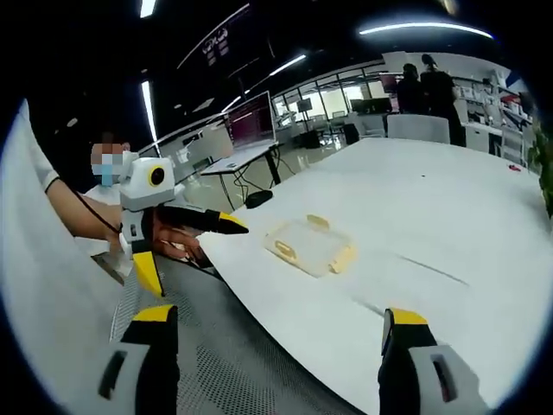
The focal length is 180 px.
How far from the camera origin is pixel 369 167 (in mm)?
602

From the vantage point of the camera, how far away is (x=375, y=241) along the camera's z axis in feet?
1.00

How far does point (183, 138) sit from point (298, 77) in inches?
152.64

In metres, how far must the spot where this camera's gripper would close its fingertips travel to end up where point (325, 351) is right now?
0.13

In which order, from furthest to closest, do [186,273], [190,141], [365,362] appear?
[190,141], [186,273], [365,362]

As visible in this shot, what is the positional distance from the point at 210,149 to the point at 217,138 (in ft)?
1.23

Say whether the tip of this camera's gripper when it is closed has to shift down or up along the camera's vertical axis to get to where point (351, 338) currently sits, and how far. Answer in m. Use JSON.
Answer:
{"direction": "down", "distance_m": 0.093}

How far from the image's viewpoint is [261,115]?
28.07 inches

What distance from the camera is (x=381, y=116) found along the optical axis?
125.99 inches

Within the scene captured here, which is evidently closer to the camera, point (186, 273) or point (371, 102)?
point (186, 273)

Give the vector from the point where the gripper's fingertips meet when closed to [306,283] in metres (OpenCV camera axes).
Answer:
(0.036, 0.049, 0.156)

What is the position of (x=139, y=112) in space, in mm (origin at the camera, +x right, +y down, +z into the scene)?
(-2930, -2277, 2533)

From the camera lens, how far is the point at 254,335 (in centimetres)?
23.8

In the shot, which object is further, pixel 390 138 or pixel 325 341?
pixel 390 138

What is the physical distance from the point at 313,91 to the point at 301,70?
31.55 inches

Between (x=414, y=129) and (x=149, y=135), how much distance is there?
222.09 inches

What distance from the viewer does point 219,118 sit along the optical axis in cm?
462.6

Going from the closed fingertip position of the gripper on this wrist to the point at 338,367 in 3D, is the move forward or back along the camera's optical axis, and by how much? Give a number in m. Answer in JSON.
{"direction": "forward", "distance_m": 0.024}

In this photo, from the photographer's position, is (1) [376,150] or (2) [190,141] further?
(2) [190,141]

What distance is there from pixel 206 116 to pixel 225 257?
5.58 meters

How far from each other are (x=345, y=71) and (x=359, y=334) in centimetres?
587.8

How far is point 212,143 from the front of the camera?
4781 mm

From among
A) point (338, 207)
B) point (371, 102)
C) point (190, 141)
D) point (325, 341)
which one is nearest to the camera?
point (325, 341)

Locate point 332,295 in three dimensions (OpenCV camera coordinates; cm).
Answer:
(8.2, 11.3, 24.7)

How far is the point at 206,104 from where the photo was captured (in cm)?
419.0

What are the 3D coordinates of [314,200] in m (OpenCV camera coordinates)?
(0.107, -0.056, 0.518)

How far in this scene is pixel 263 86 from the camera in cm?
461.6
